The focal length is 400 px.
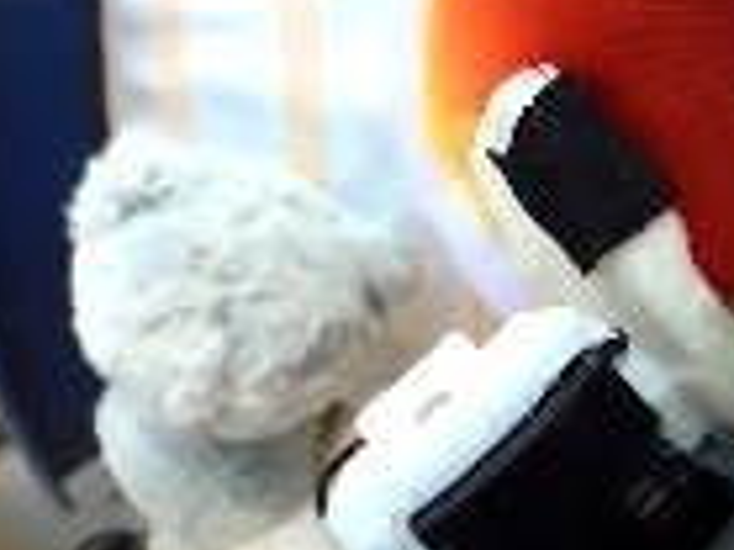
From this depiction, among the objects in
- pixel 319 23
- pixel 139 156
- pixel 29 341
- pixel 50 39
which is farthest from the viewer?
pixel 29 341

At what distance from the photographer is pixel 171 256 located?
0.258 ft

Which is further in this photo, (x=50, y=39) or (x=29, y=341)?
(x=29, y=341)

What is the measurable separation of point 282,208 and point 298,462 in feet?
0.28

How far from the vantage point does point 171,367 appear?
8.1cm

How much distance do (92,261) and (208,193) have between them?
0.03 metres

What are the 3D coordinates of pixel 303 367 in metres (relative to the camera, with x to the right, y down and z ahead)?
(-0.013, 0.020, 0.089)

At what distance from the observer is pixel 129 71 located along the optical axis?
15.1cm

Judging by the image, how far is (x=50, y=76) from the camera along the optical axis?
0.429 ft

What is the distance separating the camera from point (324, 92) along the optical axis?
0.364 feet

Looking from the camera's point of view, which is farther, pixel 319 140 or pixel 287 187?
pixel 319 140

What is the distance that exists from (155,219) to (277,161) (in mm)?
60

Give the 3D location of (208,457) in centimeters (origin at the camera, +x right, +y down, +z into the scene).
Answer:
(-4.3, 5.6, 11.3)

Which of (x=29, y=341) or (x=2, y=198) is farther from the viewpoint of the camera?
(x=29, y=341)

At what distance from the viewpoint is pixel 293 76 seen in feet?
0.37

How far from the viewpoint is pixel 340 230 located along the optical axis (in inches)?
3.69

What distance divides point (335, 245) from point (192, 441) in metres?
0.07

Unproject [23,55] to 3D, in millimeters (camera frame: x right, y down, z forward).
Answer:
(-149, -83, 114)

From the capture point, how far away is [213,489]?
11.3 centimetres

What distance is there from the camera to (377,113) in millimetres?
107

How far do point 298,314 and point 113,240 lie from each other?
1.75 inches

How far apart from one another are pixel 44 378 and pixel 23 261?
6.5 centimetres

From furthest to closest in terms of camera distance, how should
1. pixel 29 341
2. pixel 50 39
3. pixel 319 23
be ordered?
pixel 29 341 → pixel 50 39 → pixel 319 23
